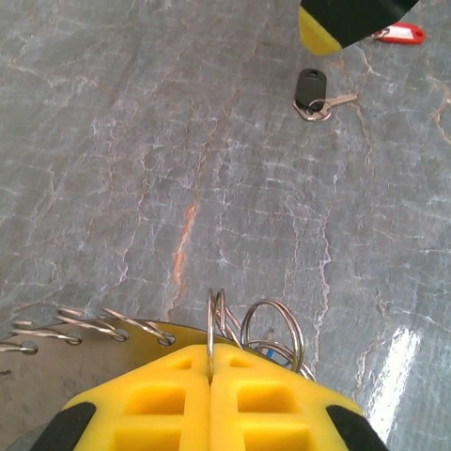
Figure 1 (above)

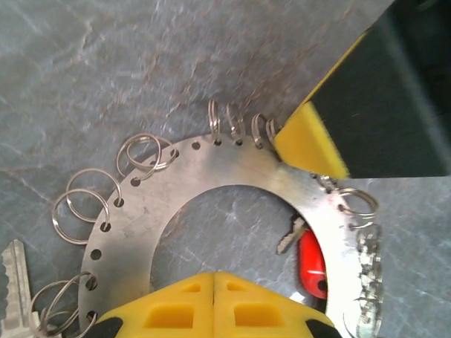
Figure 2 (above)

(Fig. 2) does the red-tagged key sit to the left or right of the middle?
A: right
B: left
A
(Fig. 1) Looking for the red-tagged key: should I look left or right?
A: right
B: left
A
